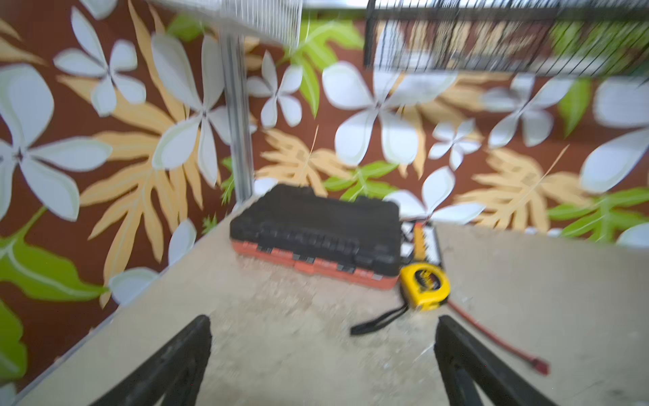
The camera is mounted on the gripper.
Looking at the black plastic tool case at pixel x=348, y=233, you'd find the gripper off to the left in this shot.
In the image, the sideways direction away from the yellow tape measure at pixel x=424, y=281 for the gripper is left.
